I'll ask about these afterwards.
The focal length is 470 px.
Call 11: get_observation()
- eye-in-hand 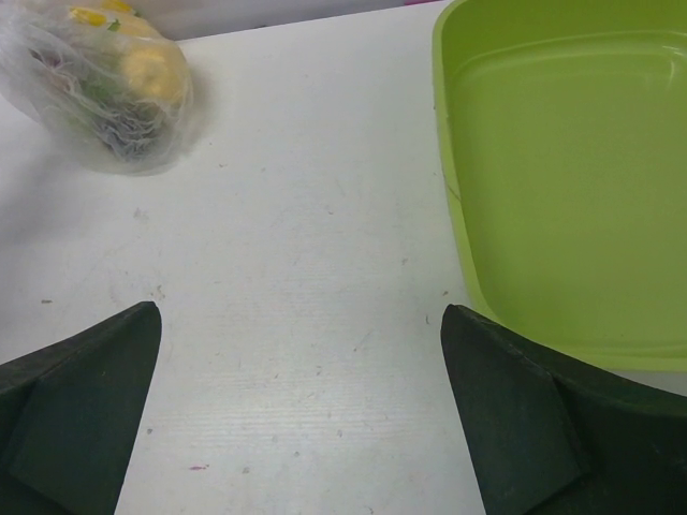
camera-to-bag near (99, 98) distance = 18.6 inches
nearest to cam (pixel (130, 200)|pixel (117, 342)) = Pixel (117, 342)
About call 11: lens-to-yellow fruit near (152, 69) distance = 18.9 inches
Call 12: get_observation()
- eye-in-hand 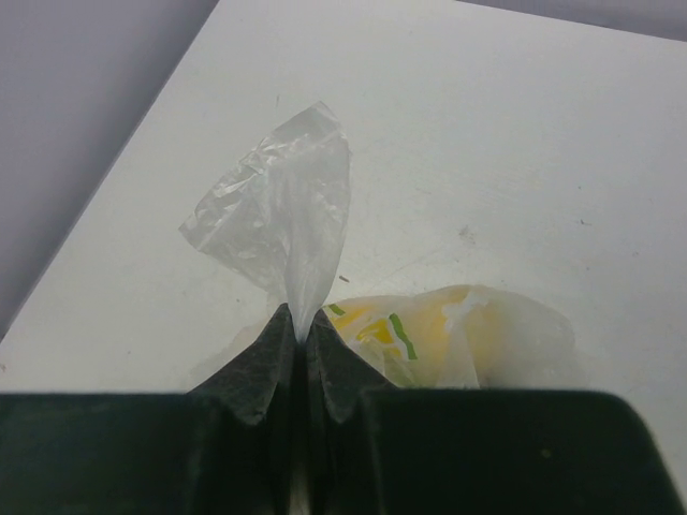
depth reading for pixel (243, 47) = 24.9 inches
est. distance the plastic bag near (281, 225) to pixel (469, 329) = 12.0 inches
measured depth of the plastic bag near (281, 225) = 5.6 inches
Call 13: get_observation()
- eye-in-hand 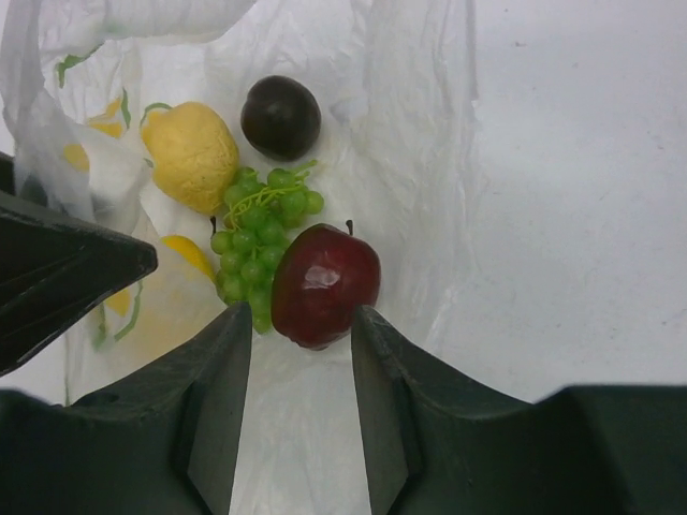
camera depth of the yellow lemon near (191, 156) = 13.0 inches
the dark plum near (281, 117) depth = 13.8 inches
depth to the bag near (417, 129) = 15.5 inches
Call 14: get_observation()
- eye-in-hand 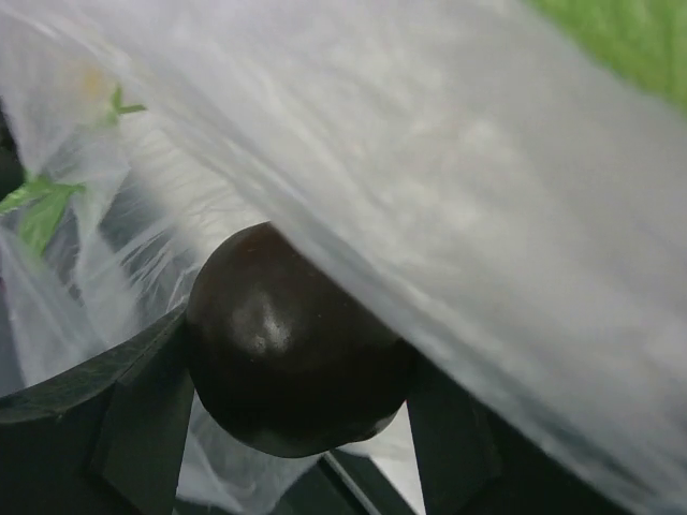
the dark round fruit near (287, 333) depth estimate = 4.4 inches
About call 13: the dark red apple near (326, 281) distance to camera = 11.8 inches
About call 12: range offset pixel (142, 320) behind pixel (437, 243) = 2.9 inches
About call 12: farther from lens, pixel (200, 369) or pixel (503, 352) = Pixel (200, 369)
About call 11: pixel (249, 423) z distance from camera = 15.0 inches
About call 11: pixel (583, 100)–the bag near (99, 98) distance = 19.3 inches
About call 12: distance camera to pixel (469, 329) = 16.1 inches
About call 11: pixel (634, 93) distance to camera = 18.1 inches
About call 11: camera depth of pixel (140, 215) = 19.0 inches
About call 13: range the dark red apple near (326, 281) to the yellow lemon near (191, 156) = 5.4 inches
